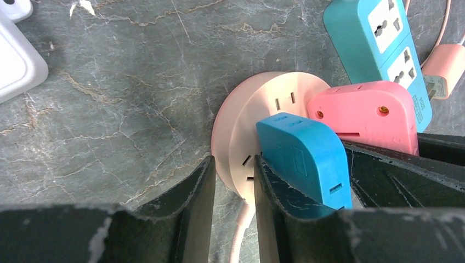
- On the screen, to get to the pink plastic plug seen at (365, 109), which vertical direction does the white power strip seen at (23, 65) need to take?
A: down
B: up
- A
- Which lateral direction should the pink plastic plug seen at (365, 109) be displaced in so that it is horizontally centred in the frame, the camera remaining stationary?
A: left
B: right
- A
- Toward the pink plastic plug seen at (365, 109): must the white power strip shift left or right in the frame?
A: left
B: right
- B
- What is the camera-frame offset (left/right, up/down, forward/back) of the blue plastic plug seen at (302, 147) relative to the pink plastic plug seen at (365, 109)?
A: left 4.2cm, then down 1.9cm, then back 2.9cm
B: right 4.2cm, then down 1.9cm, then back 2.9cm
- A
